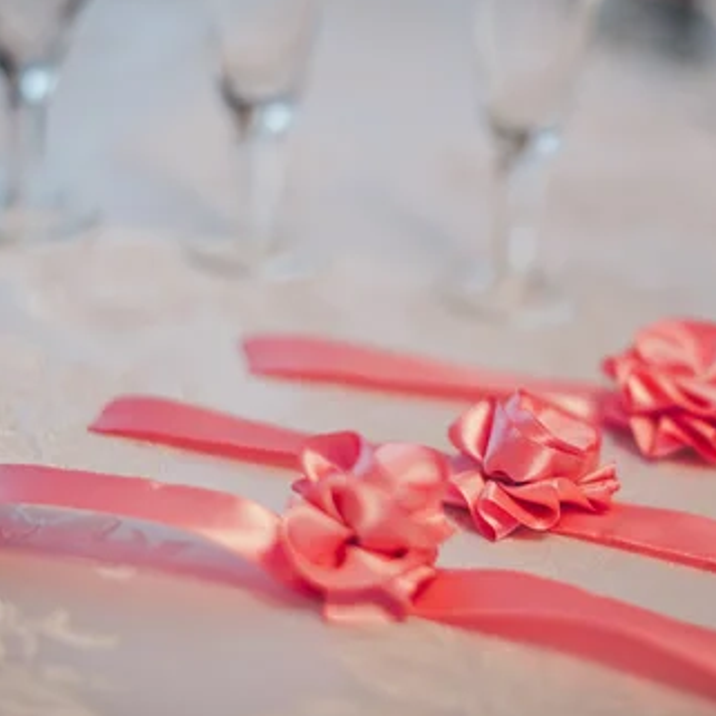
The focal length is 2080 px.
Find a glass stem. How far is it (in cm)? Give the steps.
Pixel: (262, 170)
Endpoints: (259, 259), (264, 101)
Apparent span = sqrt((264 - 259)**2 + (259 - 101)**2) = 158 px
True span ~ 6.9 cm
Distance = focal length * true span / apparent span = 2080 * 6.9 / 158 = 90.8 cm
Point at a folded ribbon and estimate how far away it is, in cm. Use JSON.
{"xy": [362, 563], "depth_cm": 64.5}
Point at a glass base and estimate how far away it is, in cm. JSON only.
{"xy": [21, 217], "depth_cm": 89.9}
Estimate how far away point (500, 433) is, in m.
0.689
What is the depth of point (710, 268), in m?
0.935
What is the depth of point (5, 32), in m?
0.879
